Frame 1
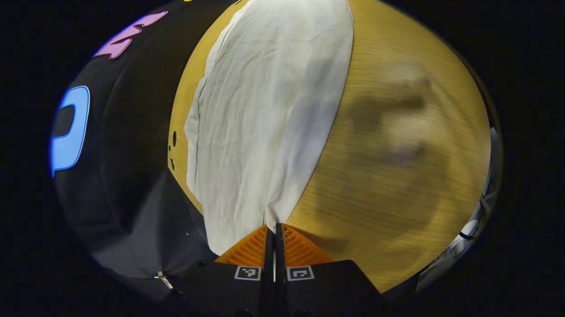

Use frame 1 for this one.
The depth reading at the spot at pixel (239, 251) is 8 cm.
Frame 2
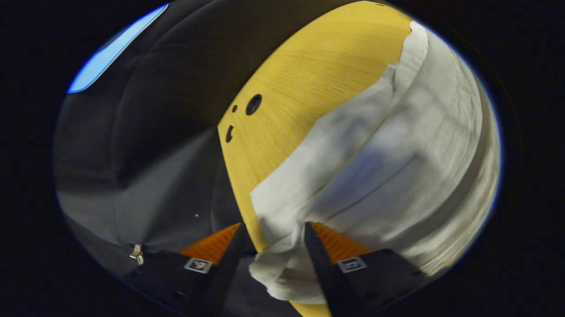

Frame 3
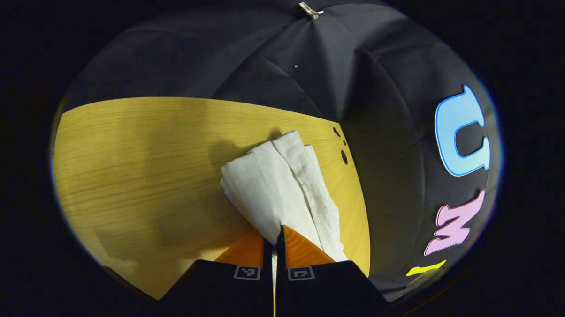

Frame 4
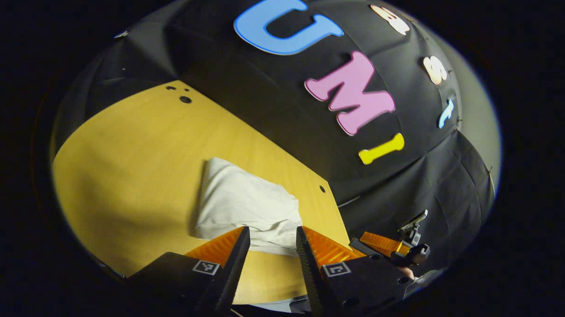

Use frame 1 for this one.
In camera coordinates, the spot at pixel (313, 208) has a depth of 12 cm.
